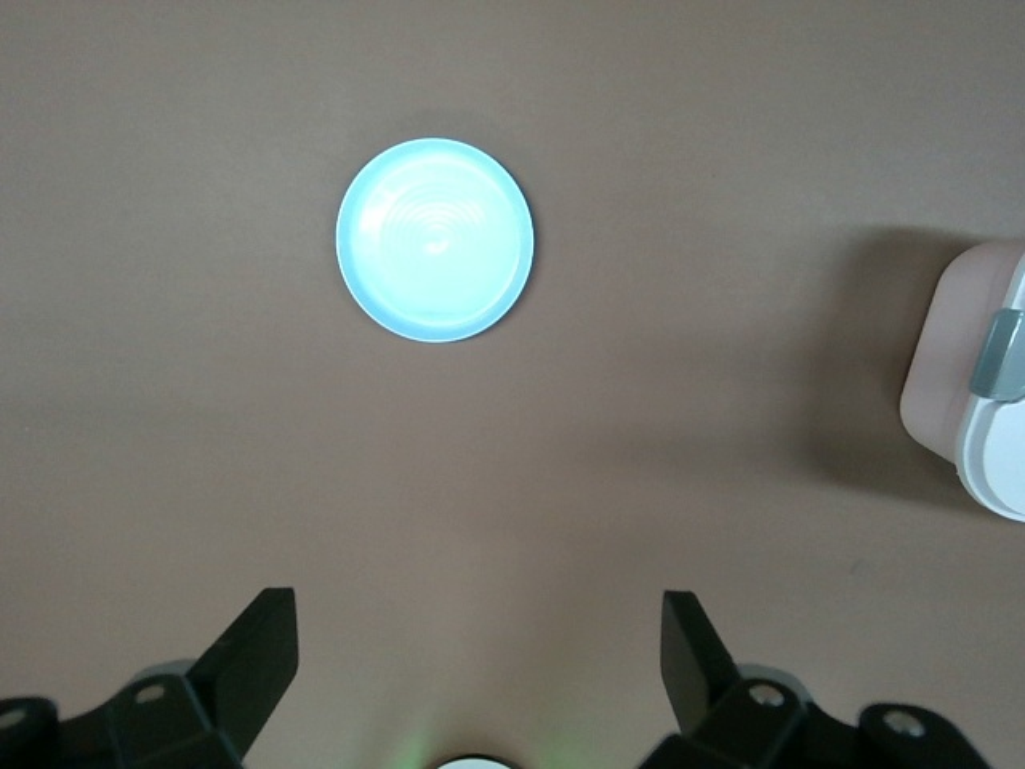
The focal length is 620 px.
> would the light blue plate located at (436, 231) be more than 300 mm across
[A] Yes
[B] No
B
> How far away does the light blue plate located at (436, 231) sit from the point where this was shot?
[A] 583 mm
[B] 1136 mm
A
